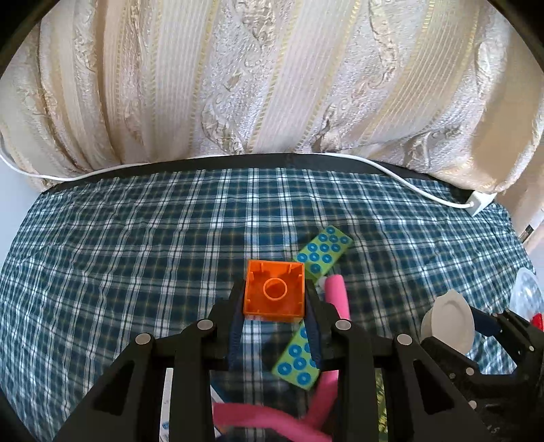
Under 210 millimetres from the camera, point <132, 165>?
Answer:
no
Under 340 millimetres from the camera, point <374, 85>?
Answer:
yes
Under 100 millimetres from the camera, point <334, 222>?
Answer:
no
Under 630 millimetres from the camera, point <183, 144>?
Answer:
yes
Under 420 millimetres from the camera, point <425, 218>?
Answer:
yes
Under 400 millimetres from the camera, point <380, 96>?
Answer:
yes
